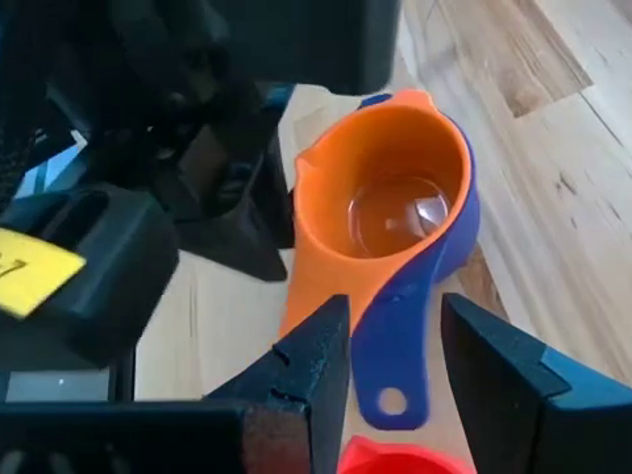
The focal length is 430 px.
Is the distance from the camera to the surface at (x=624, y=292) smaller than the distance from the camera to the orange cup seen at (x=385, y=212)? Yes.
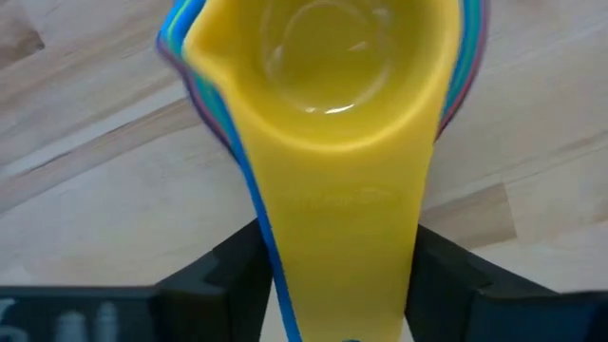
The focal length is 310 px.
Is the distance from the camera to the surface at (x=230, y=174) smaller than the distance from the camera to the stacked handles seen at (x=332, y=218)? No.
